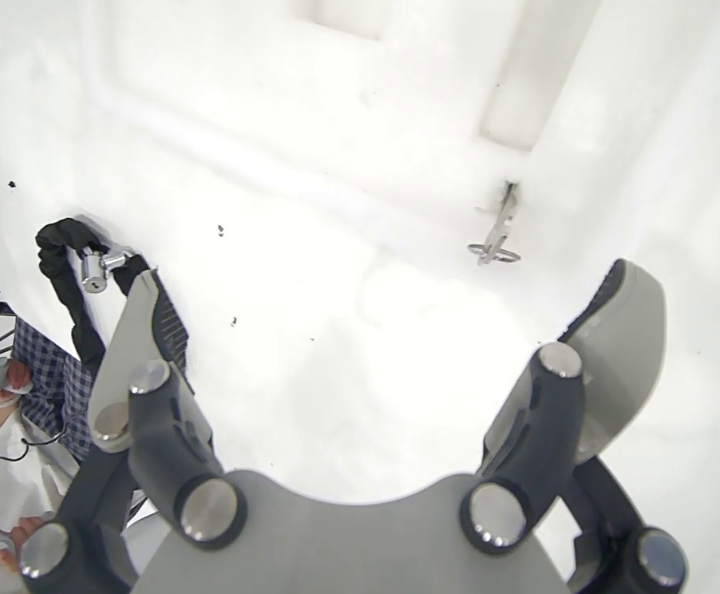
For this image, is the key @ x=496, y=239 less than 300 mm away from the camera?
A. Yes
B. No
A
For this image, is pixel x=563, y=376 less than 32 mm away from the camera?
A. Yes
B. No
B
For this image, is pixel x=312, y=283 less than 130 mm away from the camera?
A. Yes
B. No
B
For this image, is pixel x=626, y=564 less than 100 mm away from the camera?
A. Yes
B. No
A
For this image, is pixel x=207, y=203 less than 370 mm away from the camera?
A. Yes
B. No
A
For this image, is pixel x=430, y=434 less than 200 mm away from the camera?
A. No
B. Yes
A
